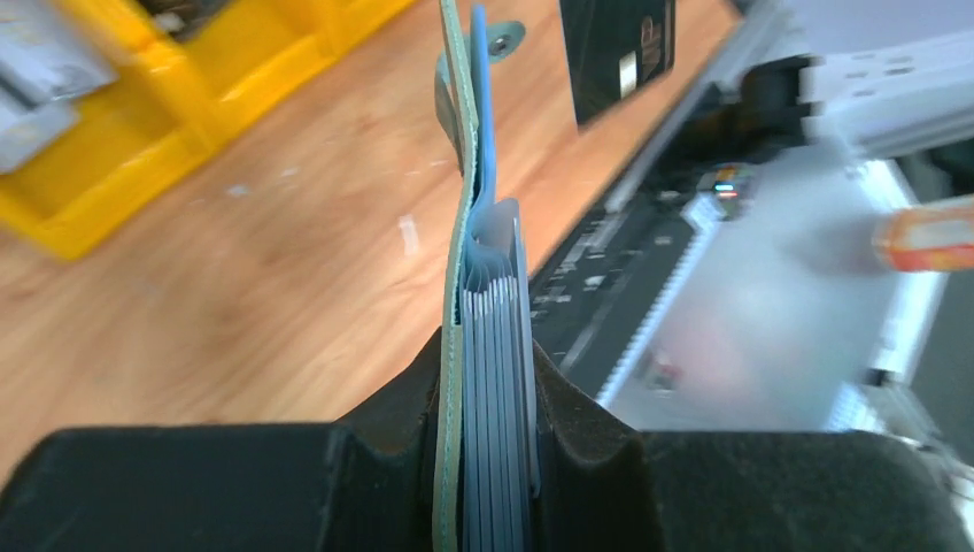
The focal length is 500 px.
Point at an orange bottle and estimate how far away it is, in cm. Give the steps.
Position in the image: (925, 238)
Edge pixels: (924, 205), (924, 270)
Size in pixels = 270 − 205 = 65 px
Actual size ≈ 9.8 cm
Distance from the camera = focal length × actual size ÷ size in pixels = 500 × 9.8 ÷ 65 = 75.4 cm
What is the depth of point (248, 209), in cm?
37.4
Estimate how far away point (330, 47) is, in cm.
37.3
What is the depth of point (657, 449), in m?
0.033
